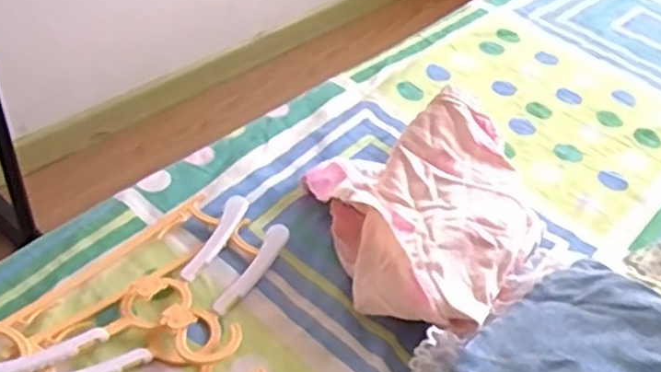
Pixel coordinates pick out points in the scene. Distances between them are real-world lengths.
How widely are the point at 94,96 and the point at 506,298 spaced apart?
1137mm

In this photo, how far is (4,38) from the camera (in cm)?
123.4

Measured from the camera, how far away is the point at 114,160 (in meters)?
1.49

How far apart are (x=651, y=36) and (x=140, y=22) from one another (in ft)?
3.15

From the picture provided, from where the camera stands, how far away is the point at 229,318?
60.8cm

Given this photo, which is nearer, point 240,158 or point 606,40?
point 240,158

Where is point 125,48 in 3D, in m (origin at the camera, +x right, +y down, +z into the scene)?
(-0.416, -0.280, 1.505)

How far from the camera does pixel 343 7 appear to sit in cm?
187.8

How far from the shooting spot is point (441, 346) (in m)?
0.56

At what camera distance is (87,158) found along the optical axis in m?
1.45

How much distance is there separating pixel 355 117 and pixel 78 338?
385 mm

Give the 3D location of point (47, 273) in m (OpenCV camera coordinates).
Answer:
(-0.242, 0.074, 0.637)

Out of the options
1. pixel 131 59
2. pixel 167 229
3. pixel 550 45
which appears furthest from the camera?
pixel 131 59

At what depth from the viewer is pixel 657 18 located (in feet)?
3.45

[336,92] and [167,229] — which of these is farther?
[336,92]

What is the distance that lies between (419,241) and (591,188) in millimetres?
268

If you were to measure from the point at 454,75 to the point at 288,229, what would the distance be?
13.81 inches

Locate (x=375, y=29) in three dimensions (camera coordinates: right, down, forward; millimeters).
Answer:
(114, -402, 1880)

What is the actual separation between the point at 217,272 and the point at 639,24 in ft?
2.43

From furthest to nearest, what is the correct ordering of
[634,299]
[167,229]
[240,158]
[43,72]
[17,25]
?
1. [43,72]
2. [17,25]
3. [240,158]
4. [167,229]
5. [634,299]

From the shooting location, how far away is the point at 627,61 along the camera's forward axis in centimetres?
96.9

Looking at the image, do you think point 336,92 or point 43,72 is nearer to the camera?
point 336,92

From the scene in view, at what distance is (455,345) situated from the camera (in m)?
0.56
